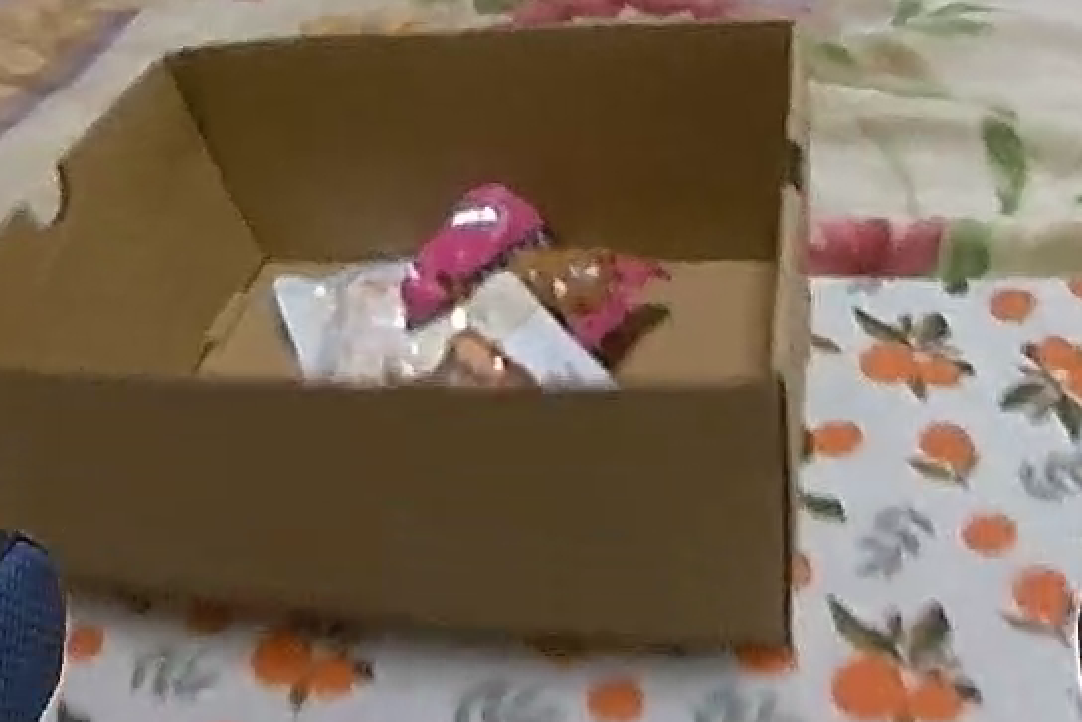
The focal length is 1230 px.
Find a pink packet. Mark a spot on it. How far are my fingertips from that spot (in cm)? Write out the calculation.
Where the fingertips would meet: pixel (581, 529), depth ≈ 12.9 cm
Pink packet: pixel (488, 225), depth ≈ 57.3 cm
Forward = object depth − fingertip depth = 57.3 − 12.9 = 44.4 cm
Right of the fingertips ≈ -4.0 cm
Down from the fingertips ≈ -2.1 cm
Straight-line distance = √(forward² + right² + down²) = √(44.4² + (-4.0)² + (-2.1)²) = 44.6 cm
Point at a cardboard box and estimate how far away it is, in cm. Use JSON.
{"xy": [112, 386], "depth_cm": 36.6}
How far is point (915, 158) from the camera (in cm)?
68.9
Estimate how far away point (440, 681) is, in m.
0.40
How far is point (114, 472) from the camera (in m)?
0.39
